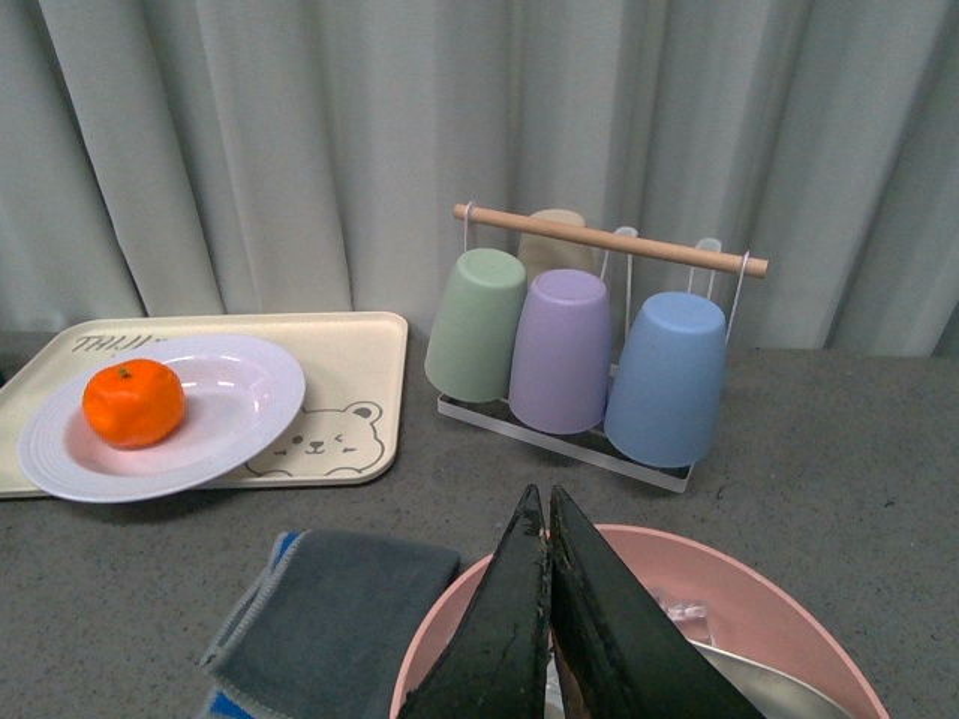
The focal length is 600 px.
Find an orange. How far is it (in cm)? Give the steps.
Pixel: (135, 400)
Edge pixels: (121, 364), (148, 445)
Size in pixels = sqrt((148 - 121)**2 + (445 - 364)**2) = 85 px
Real size ~ 7.1 cm
Distance from the camera = focal length * real size / size in pixels = 600 * 7.1 / 85 = 50.1 cm
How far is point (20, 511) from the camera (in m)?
0.458
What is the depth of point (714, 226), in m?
0.596
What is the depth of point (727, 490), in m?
0.479
